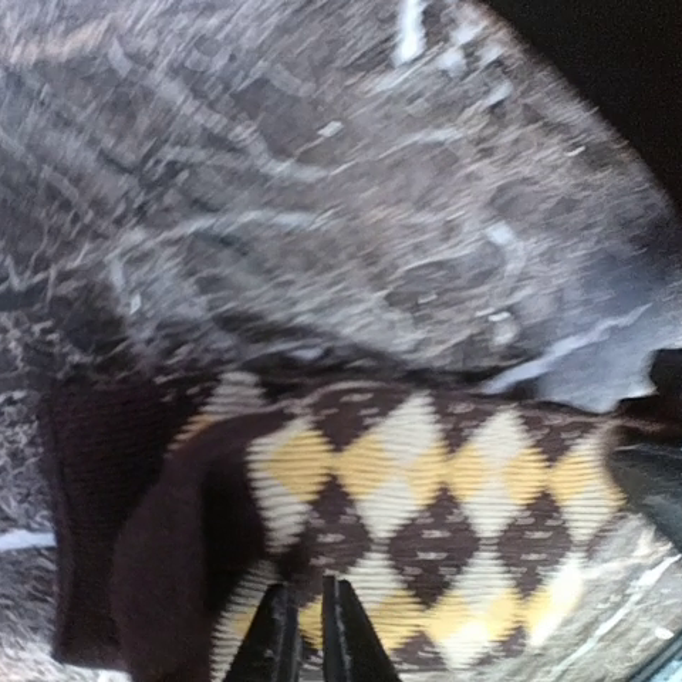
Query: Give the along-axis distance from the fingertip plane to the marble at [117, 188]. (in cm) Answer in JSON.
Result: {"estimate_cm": 2.8}
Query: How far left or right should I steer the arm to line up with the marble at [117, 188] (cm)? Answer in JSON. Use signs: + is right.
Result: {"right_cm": -3.7}
